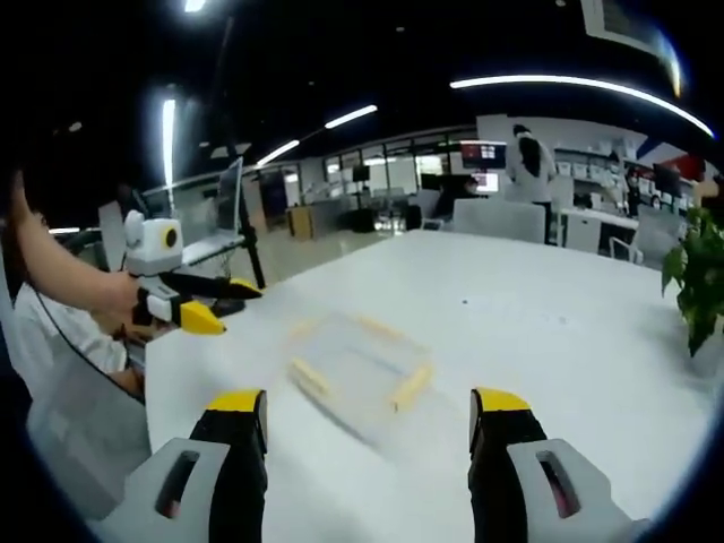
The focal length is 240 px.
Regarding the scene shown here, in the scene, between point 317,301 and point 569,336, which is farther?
point 317,301

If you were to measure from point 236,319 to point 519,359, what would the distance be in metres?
0.567

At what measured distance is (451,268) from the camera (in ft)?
2.098

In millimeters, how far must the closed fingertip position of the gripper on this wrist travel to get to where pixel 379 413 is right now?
157

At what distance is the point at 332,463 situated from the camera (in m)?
0.189

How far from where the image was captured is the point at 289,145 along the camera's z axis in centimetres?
479.2

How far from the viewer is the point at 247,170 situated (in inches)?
179.58

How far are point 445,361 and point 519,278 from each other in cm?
37.0

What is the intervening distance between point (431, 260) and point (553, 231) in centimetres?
242.1

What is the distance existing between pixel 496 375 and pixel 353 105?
4.916 metres

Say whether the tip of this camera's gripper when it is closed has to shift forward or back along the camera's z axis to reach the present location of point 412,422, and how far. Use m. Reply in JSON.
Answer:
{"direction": "forward", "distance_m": 0.102}

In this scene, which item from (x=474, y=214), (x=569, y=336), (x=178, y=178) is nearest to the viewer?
(x=569, y=336)

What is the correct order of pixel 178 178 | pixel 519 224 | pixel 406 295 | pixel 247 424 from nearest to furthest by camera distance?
pixel 247 424 → pixel 406 295 → pixel 519 224 → pixel 178 178

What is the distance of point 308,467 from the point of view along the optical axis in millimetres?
184

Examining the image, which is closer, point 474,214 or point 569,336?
point 569,336

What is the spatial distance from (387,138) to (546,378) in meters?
5.831

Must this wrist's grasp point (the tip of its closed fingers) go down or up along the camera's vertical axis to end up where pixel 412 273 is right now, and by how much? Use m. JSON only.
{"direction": "up", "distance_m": 0.072}

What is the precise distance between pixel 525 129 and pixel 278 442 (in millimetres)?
3127

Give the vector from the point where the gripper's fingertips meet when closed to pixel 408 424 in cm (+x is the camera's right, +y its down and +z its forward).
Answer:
(3.6, 10.6, 10.0)

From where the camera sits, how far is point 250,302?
57.6 cm

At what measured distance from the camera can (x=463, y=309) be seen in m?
0.438

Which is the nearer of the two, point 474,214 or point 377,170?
point 474,214

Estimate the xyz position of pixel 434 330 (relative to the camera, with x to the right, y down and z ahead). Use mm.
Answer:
(116, 88, 389)

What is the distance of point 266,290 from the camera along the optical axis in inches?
25.48

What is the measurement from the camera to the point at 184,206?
4.100 metres

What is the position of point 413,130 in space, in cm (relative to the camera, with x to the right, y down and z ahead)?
(106.8, -338.4, 463.5)

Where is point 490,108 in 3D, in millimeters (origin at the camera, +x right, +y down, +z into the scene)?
(2561, -3543, 3519)
